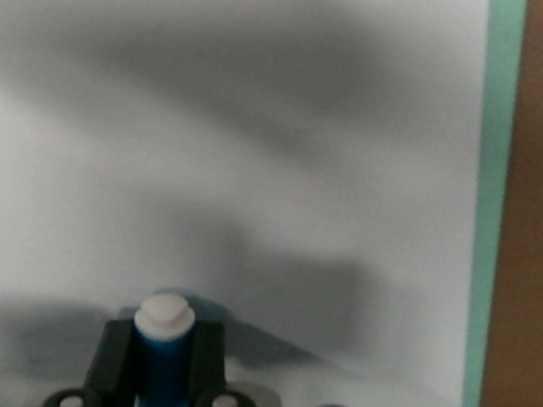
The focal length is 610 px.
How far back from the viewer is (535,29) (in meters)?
0.144

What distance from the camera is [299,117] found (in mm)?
148

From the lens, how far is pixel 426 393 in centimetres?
17.9

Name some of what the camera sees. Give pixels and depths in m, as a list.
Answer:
- blue marker (163, 390): 0.152 m

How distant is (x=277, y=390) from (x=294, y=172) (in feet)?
0.212

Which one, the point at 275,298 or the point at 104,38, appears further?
the point at 275,298

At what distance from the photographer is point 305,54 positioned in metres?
0.142

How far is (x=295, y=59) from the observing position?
143mm

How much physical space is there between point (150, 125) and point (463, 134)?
0.076 m

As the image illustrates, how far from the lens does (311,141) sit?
0.150 meters

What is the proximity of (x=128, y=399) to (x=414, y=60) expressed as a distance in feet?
0.345

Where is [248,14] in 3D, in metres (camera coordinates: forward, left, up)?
(0.138, 0.005, 0.044)

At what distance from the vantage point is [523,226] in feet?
0.532

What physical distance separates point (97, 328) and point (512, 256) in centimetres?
11.2

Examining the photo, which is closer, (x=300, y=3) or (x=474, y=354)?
(x=300, y=3)

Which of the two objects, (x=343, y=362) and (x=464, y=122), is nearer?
(x=464, y=122)

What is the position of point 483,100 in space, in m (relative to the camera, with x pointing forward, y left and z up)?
(0.148, -0.050, 0.025)

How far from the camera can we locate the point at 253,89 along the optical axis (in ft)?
0.476
